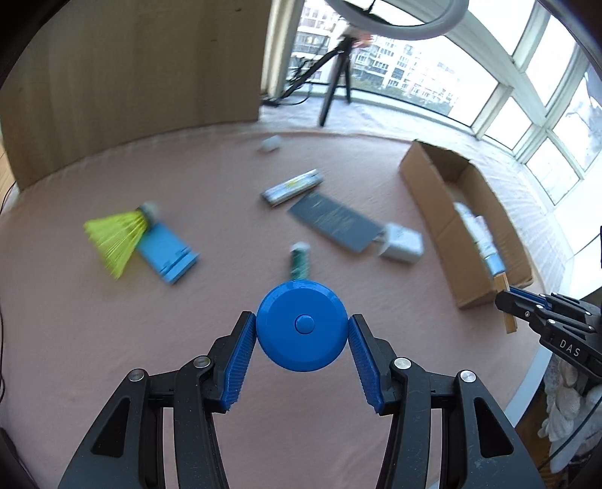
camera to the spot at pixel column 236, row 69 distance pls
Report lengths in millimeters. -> ~260 millimeters
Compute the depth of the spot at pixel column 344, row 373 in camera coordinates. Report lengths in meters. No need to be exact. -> ~0.18 meters
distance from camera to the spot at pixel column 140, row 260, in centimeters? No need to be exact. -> ~19 centimeters
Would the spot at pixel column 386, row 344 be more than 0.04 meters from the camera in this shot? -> yes
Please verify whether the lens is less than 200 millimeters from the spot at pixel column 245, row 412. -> yes
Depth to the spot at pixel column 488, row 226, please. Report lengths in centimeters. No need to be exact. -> ~32 centimeters
